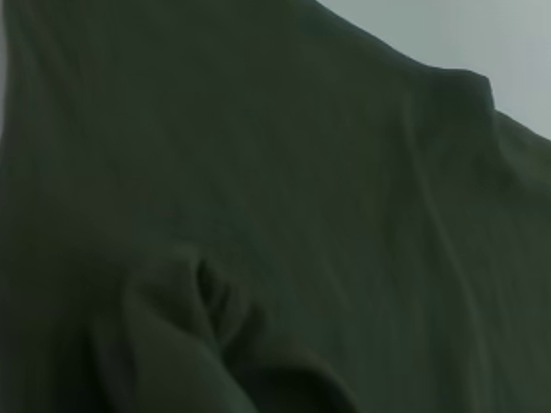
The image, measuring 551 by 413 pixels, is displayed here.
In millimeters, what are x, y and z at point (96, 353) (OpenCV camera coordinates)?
(-48, 39, 286)

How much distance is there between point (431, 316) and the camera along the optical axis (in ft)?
1.349

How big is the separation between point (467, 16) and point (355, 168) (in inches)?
8.84

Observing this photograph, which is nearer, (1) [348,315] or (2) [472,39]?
(1) [348,315]

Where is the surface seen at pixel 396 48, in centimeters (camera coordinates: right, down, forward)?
(6.0, -7.9, 54.0)

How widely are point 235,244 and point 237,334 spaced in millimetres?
39

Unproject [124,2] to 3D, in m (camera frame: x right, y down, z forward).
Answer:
(-0.057, -0.077, 0.403)

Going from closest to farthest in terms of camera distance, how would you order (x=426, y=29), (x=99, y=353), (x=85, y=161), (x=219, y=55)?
1. (x=99, y=353)
2. (x=85, y=161)
3. (x=219, y=55)
4. (x=426, y=29)

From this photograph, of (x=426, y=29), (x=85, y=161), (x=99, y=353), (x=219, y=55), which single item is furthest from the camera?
(x=426, y=29)

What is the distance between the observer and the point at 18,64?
1.132 ft

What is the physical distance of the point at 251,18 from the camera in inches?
18.01

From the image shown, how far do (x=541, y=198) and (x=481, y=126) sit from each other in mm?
46

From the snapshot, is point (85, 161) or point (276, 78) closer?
point (85, 161)

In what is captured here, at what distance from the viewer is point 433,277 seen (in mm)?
429

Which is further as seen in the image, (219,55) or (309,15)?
(309,15)

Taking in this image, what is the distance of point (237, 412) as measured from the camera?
0.292 metres

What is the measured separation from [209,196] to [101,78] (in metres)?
0.055

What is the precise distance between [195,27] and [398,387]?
16.1 centimetres

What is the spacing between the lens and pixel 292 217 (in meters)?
0.391

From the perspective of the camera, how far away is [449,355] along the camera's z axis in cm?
40.2

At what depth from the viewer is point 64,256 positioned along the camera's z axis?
29.8 centimetres

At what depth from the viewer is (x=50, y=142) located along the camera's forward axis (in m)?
0.329
